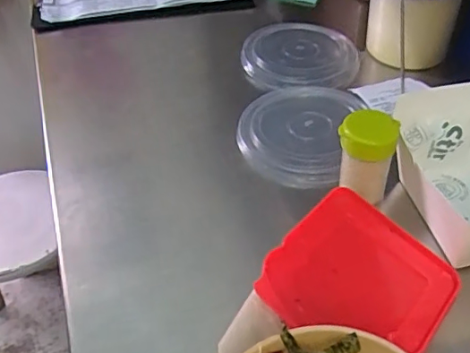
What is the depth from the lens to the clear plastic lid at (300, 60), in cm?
66.4
